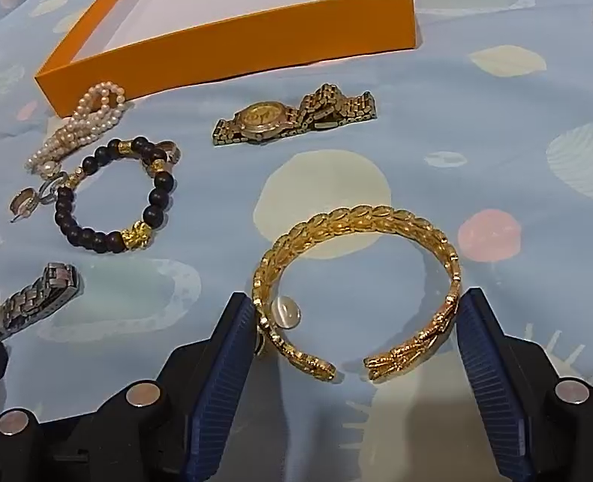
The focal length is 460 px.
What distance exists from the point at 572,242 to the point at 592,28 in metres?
0.132

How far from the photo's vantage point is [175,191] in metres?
0.182

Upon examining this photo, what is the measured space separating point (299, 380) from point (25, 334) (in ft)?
0.373

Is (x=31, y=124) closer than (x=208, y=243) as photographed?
No

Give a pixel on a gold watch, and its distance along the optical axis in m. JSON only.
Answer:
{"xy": [290, 120], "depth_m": 0.184}

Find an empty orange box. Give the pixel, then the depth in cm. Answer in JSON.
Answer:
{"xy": [234, 43], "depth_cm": 20.2}

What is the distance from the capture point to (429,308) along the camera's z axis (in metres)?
0.126

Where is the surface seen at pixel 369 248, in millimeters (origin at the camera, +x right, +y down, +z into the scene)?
(23, 2, 143)

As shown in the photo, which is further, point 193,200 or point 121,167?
point 121,167

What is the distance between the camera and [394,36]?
0.193 metres

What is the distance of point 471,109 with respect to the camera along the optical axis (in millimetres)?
165

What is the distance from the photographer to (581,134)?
14.4 centimetres

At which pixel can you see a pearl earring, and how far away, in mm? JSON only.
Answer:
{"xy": [287, 308], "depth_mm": 139}

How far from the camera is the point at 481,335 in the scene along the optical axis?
9.6 cm

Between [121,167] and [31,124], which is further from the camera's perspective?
[31,124]

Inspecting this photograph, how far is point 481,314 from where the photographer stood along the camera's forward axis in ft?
0.333

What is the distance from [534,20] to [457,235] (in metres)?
0.137

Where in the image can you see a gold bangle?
[355,276]

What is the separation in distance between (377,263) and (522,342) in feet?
0.190

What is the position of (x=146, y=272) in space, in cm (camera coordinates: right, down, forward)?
(-5.4, 1.2, 16.2)

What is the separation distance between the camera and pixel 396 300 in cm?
13.1
